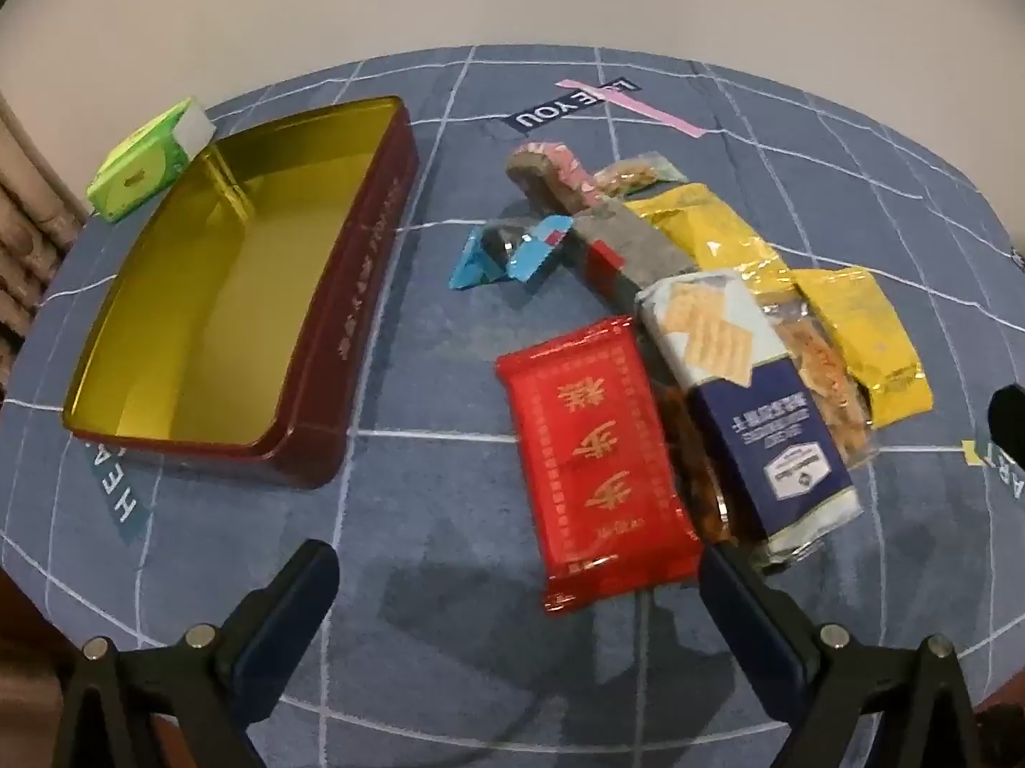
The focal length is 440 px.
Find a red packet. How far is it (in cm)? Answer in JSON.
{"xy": [614, 526], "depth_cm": 14.1}
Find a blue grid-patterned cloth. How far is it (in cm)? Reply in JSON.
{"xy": [447, 712], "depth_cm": 13.3}
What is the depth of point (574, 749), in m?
0.124
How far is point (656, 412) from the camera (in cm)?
15.1
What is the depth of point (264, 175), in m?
0.264
